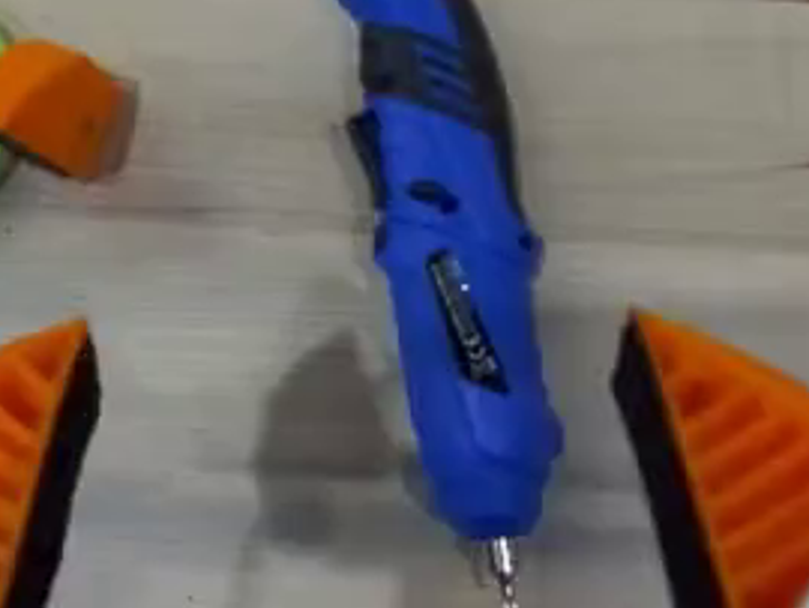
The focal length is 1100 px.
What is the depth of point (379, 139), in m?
0.371
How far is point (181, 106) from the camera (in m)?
0.409
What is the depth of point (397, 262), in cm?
36.2
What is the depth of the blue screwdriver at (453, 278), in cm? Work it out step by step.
Actual size ≈ 5.2 cm
Opposite edges: (389, 292), (541, 259)
Size in pixels = sqrt((541 - 389)^2 + (292 - 259)^2) = 156 px
Distance = focal length * actual size / size in pixels = 1100 * 5.2 / 156 = 36.7 cm
